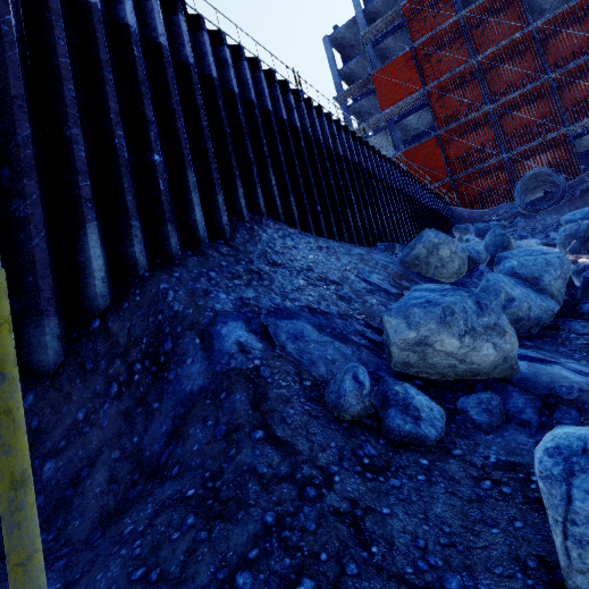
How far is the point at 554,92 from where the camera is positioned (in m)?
25.6

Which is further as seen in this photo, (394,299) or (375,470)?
(394,299)

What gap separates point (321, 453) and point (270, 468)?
0.34 metres

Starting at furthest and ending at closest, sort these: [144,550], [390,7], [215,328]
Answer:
[390,7], [215,328], [144,550]

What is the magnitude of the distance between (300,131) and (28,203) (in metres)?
6.24

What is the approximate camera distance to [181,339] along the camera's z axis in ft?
11.9

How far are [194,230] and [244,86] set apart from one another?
3.82 metres

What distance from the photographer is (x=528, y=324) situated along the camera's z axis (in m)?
4.75

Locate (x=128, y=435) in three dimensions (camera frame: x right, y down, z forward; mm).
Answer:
(-1299, 1111, 2967)

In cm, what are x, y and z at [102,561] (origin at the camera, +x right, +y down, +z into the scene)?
(-102, 143, 203)

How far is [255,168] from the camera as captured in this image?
6.70 metres

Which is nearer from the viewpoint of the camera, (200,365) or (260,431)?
(260,431)

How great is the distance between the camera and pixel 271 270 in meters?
4.96

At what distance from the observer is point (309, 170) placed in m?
8.30

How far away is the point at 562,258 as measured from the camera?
5.67 metres

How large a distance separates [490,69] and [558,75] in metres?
5.90

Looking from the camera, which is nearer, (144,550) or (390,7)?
(144,550)

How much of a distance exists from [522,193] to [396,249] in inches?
562

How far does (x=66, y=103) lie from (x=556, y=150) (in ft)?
97.7

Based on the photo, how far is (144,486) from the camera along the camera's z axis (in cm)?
257

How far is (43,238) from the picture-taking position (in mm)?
3667

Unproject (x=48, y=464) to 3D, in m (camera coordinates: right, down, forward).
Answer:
(-1.83, 1.27, 2.85)

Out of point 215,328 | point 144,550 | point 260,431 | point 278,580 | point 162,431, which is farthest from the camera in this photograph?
point 215,328
